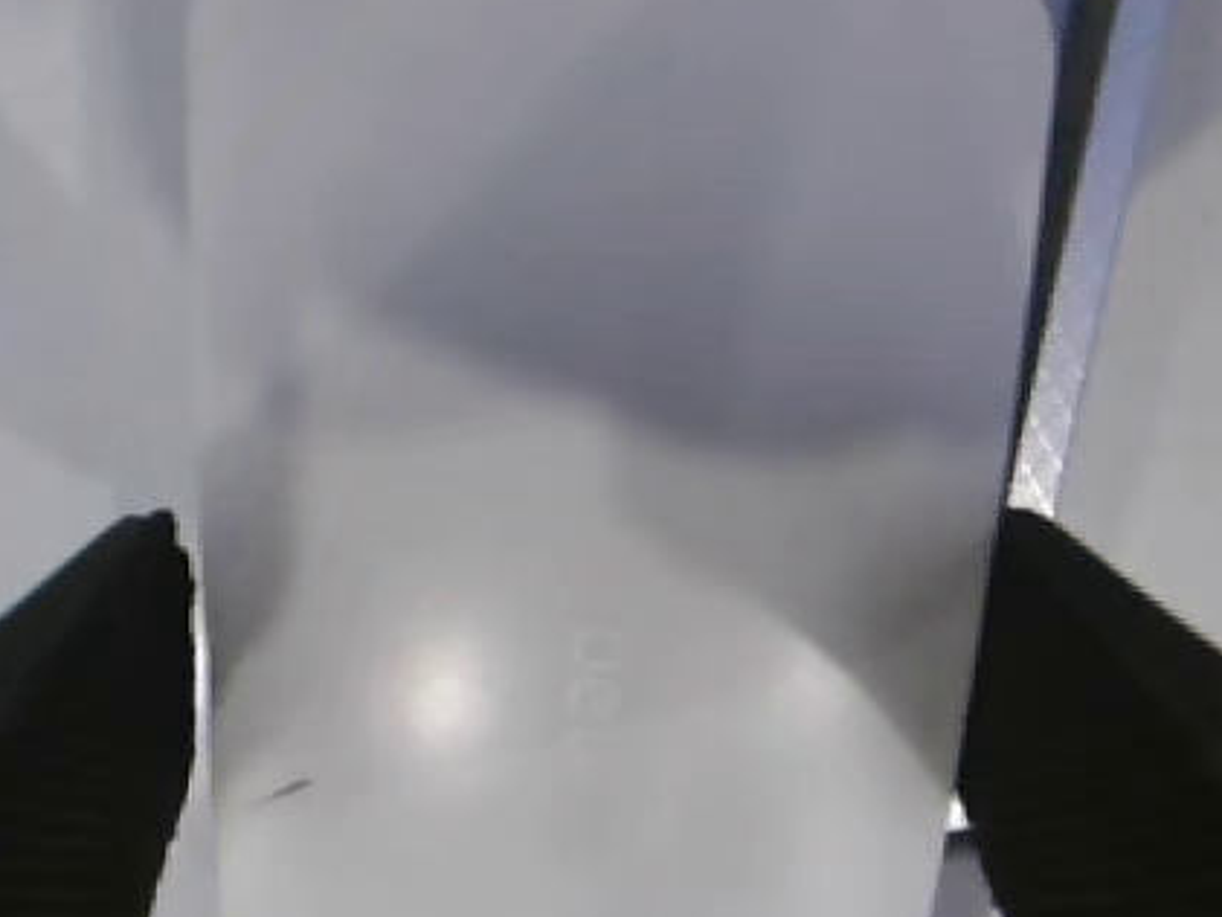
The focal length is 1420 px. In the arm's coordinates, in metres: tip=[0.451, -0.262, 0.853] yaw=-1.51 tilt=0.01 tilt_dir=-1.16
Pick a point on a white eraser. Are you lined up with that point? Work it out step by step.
White eraser: at (605, 323)
Spot straight below the gripper: (567, 599)
Gap right in the image: about 0.003 m
Gap up in the image: about 0.029 m
Image right, in the arm's axes = (cos(yaw), sin(yaw)) = (cos(-1.51), sin(-1.51)) = (0.061, -0.998)
Image up, in the arm's axes = (-sin(yaw), cos(yaw)) = (0.998, 0.061)
Move = gap right * image right + gap up * image up = 0.003 * (0.061, -0.998) + 0.029 * (0.998, 0.061) = (0.029, -0.001) m
New position = tip + move = (0.451, -0.262) + (0.029, -0.001) = (0.480, -0.263) m
Distance to move = sqrt(0.029^2 + (-0.001)^2) = 0.029 m
Lined up (within 0.02 m)? 0.029 >= 0.02, so no
